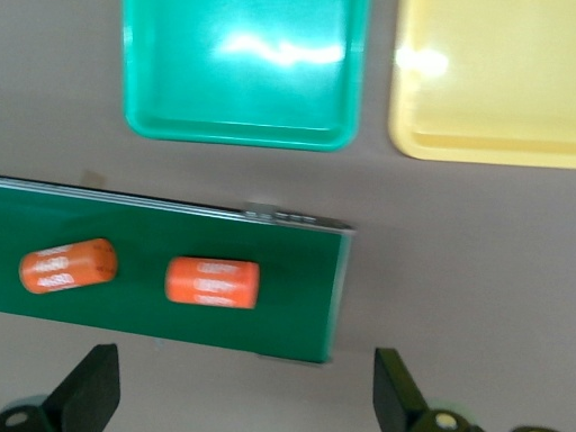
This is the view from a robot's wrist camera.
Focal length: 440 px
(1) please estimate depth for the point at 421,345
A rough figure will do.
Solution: roughly 54cm
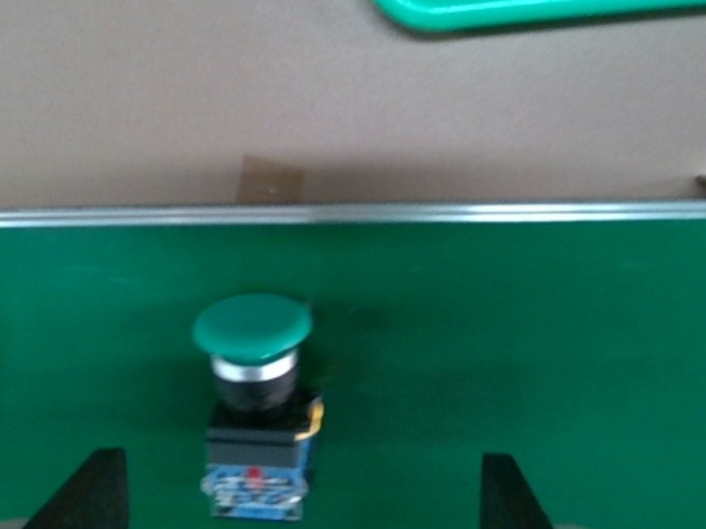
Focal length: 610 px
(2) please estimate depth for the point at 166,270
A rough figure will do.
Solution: roughly 22cm
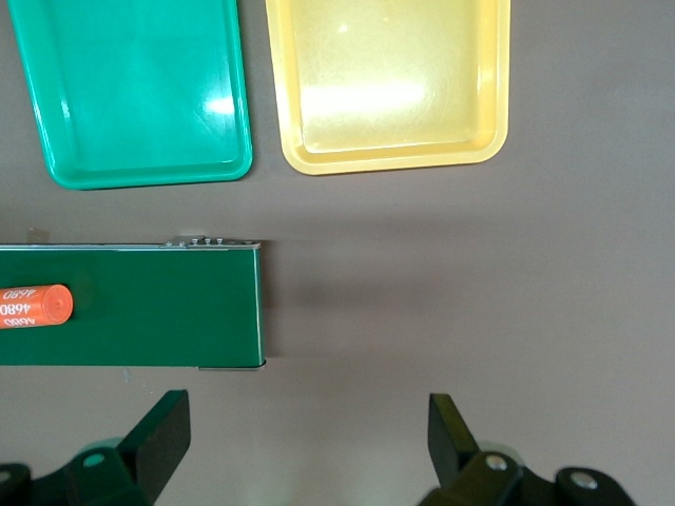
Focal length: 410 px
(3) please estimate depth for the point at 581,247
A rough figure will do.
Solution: roughly 53cm
